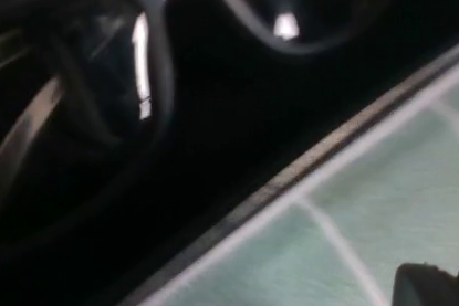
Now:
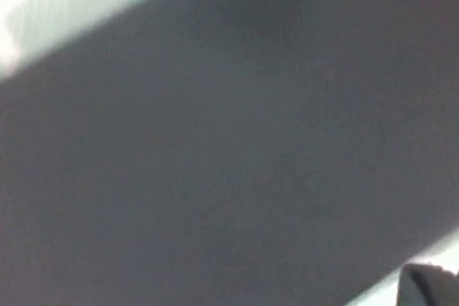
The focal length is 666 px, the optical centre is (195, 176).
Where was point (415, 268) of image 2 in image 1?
on the gripper
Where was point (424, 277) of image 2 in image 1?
on the gripper
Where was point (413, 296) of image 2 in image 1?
on the gripper
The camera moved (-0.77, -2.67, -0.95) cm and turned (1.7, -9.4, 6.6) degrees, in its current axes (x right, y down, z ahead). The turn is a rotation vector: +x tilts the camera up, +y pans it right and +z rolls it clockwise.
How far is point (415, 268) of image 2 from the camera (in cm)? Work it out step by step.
Same point in image 1: it moves with the camera, so can't triangulate
Depth ≈ 11.1 cm
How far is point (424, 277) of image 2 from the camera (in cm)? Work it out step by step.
Same point in image 1: it moves with the camera, so can't triangulate
Depth ≈ 10.5 cm
